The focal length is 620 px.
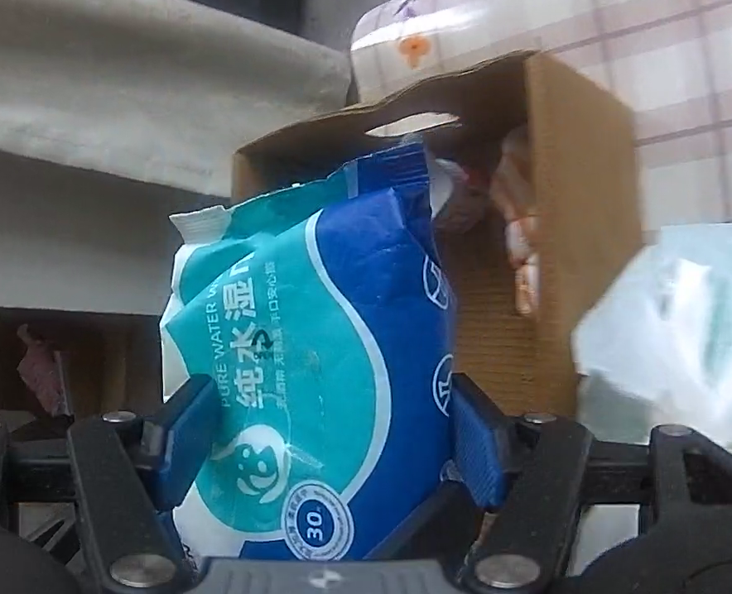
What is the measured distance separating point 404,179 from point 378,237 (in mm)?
16

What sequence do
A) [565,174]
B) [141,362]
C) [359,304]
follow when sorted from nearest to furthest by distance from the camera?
[359,304], [565,174], [141,362]

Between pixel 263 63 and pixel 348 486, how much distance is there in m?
1.053

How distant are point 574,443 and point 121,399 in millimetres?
1229

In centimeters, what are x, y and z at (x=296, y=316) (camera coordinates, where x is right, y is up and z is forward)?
(-1.4, -0.4, 12.1)

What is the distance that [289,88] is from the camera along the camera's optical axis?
1.102m

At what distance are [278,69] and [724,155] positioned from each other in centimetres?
89.4

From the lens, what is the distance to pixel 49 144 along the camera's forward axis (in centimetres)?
79.4

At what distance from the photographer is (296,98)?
3.672ft

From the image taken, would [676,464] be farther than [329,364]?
No

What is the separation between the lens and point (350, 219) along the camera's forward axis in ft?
0.393

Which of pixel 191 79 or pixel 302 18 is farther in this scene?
pixel 302 18

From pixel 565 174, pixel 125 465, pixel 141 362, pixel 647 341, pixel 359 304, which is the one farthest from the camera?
pixel 141 362

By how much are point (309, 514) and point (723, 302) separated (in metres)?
0.203

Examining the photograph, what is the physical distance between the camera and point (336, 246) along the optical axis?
0.391 ft

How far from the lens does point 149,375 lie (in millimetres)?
1208

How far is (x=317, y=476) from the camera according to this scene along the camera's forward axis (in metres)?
0.121

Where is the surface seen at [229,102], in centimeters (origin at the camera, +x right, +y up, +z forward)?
(-23.5, 33.6, 102.9)

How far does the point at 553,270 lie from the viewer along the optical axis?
0.304 meters

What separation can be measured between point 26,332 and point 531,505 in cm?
143.5

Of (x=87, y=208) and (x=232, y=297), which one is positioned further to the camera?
(x=87, y=208)

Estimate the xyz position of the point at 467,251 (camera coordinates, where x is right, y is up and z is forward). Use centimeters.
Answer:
(7.5, 3.4, 45.9)

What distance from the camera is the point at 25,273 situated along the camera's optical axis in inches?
35.25
